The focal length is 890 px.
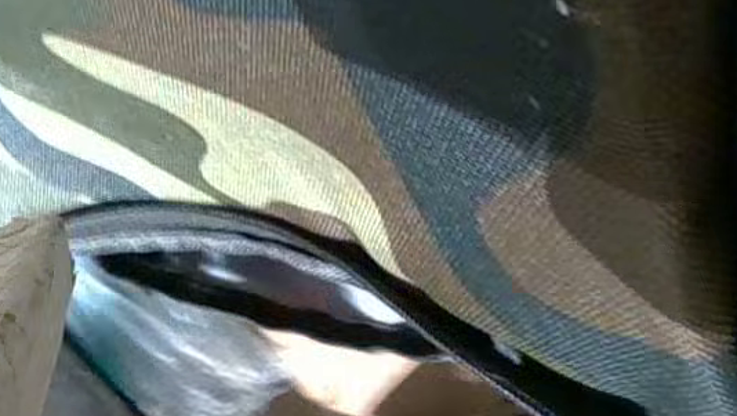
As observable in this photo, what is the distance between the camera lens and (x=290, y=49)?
0.14m

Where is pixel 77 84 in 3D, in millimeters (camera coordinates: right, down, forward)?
(-63, -26, 196)

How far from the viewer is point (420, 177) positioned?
152 millimetres

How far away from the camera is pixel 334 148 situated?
161 mm

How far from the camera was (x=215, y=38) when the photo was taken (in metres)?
0.15

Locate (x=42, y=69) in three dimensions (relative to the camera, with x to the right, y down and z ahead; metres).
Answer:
(-0.073, -0.030, 0.201)

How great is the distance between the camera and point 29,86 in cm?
21.1

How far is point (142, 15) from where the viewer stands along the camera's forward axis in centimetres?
16.0

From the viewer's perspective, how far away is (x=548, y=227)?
0.14 m

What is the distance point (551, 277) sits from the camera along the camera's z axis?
0.15 m

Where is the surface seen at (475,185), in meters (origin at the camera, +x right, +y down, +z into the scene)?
(0.017, -0.003, 0.144)

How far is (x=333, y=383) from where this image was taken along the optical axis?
764 millimetres
